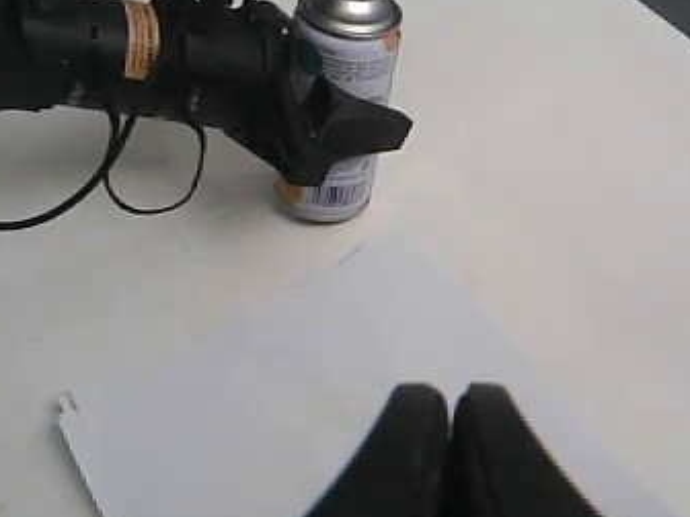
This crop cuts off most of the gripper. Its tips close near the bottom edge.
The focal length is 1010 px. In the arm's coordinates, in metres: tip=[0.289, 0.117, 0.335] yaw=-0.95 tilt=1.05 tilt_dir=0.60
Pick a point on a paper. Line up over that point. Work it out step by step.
Paper: at (206, 452)
Spot straight below the gripper: below the image
Offset right in the image ≈ -0.097 m
Offset up in the image ≈ 0.186 m
Image right, in the arm's axes = (cos(yaw), sin(yaw)) = (cos(-0.95), sin(-0.95)) = (0.582, -0.813)
Image up, in the arm's axes = (-sin(yaw), cos(yaw)) = (0.813, 0.582)
Move = offset right × image right + offset up × image up = -0.097 × (0.582, -0.813) + 0.186 × (0.813, 0.582) = (0.095, 0.187) m
New position = tip + move = (0.289, 0.117) + (0.095, 0.187) = (0.384, 0.304) m
Distance to move = √(0.095² + 0.187²) = 0.210 m
Lined up before moving (within 0.02 m)? 0.210 ≥ 0.02, so no
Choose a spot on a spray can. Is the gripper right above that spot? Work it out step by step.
Spray can: at (348, 21)
Spot straight below the gripper: below the image
Offset right in the image ≈ -0.035 m
Offset up in the image ≈ 0.366 m
Image right, in the arm's axes = (cos(yaw), sin(yaw)) = (cos(-0.95), sin(-0.95)) = (0.582, -0.813)
Image up, in the arm's axes = (-sin(yaw), cos(yaw)) = (0.813, 0.582)
Move = offset right × image right + offset up × image up = -0.035 × (0.582, -0.813) + 0.366 × (0.813, 0.582) = (0.277, 0.241) m
New position = tip + move = (0.289, 0.117) + (0.277, 0.241) = (0.566, 0.358) m
Distance to move = √(0.277² + 0.241²) = 0.367 m
Lined up (within 0.02 m)? 0.367 ≥ 0.02, so no
